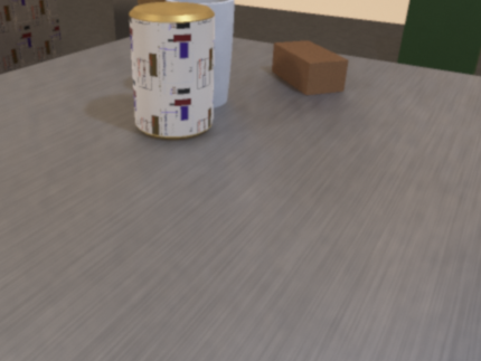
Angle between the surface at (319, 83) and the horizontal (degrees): 90 degrees
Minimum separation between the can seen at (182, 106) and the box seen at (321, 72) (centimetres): 13 cm
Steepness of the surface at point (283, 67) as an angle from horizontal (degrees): 90 degrees
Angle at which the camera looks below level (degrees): 30 degrees
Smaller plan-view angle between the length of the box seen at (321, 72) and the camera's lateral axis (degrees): 69 degrees
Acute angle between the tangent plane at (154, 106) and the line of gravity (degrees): 0 degrees
